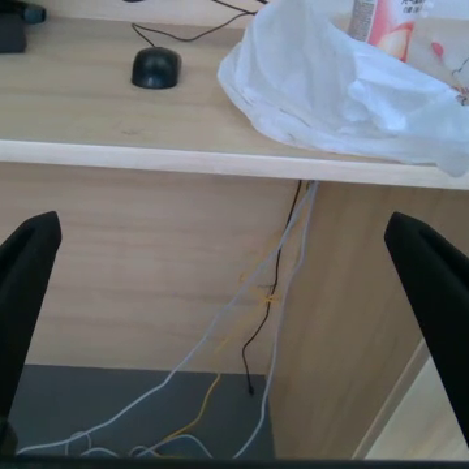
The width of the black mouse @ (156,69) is 4.9cm.
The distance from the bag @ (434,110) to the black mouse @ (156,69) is 27.6cm.
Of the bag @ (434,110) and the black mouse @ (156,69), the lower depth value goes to the bag.
